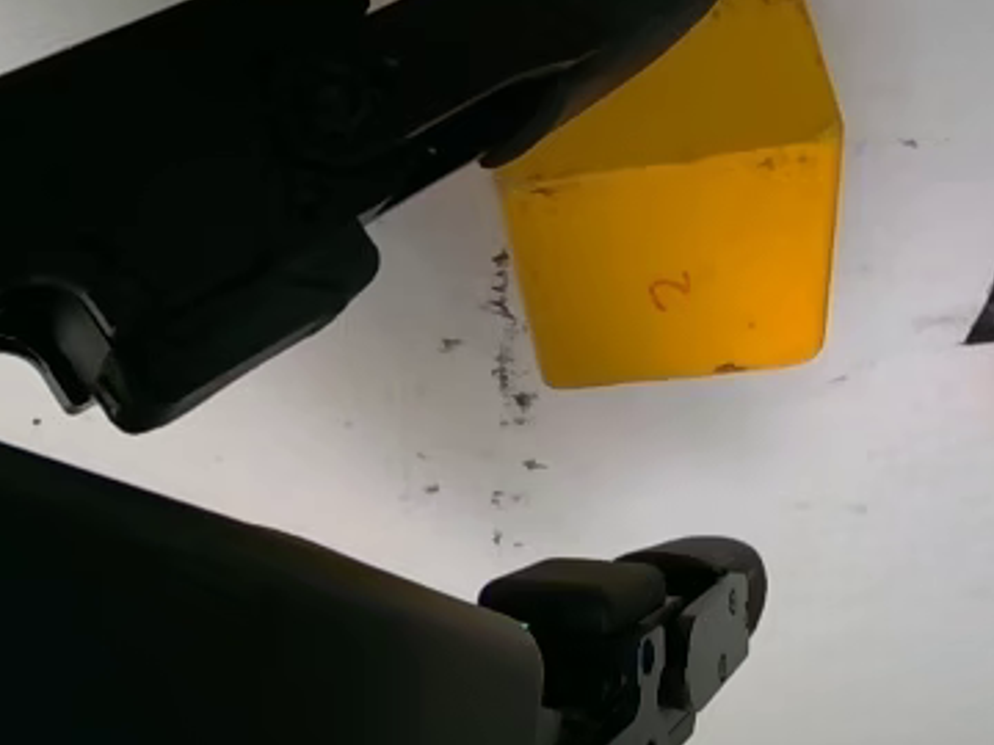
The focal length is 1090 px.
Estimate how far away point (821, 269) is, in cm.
15.8
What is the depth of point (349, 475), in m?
0.299
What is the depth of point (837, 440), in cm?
28.2
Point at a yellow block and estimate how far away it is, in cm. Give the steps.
Location: (675, 219)
Edges: (507, 211), (841, 139)
Apparent size = √((841 - 507)² + (211 - 139)²) = 342 px
Actual size ≈ 4.5 cm
Distance = focal length × actual size / apparent size = 1090 × 4.5 / 342 = 14.3 cm
